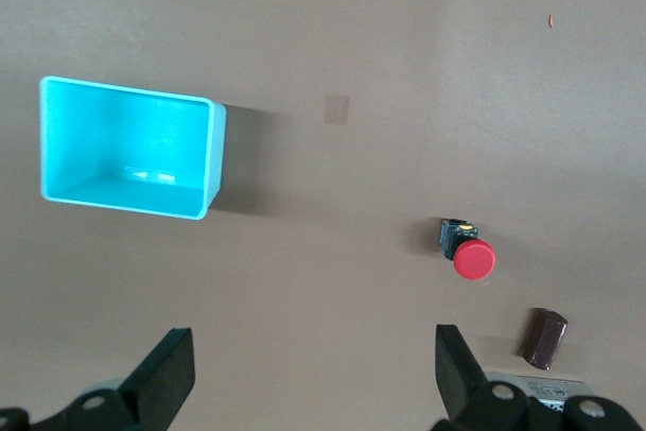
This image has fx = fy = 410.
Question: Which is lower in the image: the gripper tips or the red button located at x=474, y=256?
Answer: The gripper tips.

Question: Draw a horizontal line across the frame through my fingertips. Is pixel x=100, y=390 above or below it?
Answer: Below.

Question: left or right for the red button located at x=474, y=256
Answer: Right.

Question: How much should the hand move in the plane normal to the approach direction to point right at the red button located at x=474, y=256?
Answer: 0.129 m right / 0.024 m down.

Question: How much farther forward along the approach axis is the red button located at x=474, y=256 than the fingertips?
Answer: 0.207 m.

